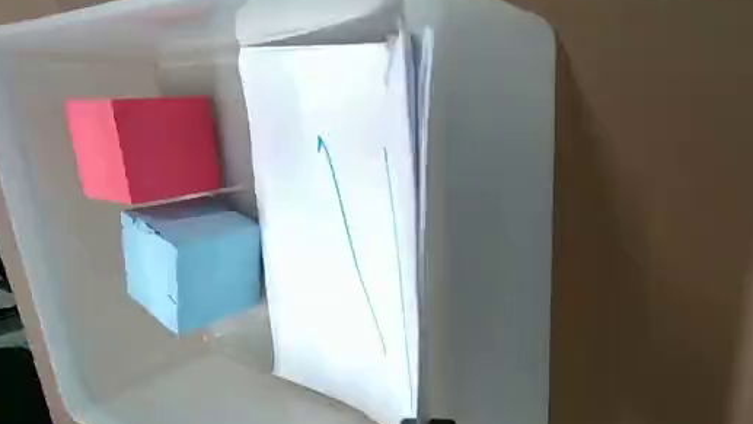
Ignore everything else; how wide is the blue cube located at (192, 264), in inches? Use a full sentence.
The blue cube located at (192, 264) is roughly 3.3 in across.
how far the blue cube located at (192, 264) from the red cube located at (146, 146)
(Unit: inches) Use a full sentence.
A string stretched from the blue cube located at (192, 264) to the red cube located at (146, 146) would measure 2.9 in.
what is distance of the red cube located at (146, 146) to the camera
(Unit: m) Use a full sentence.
The estimated depth of the red cube located at (146, 146) from the camera is 0.331 m.
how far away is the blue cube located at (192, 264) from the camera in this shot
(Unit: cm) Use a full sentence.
Relative to the camera, the blue cube located at (192, 264) sits at a depth of 33.1 cm.
